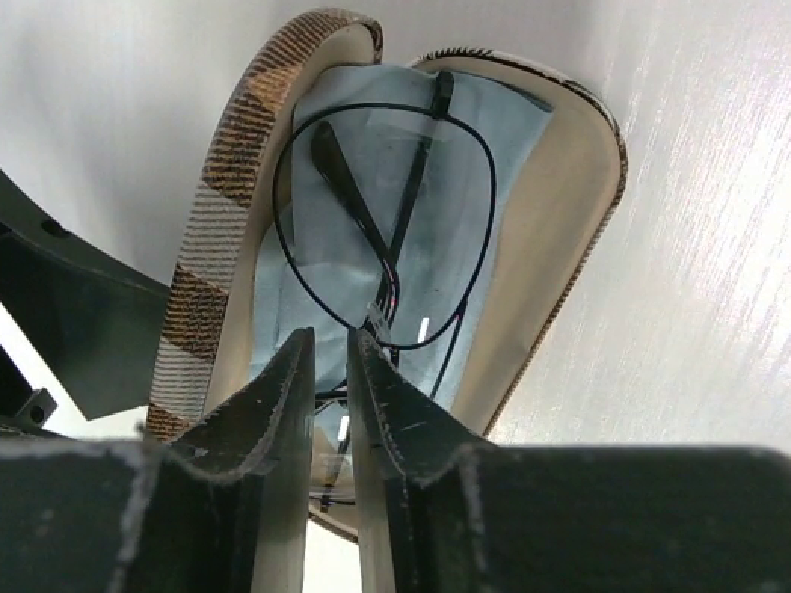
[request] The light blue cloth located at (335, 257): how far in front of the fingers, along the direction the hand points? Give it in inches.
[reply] About 0.7 in.
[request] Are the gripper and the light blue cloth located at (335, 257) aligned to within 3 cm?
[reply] Yep
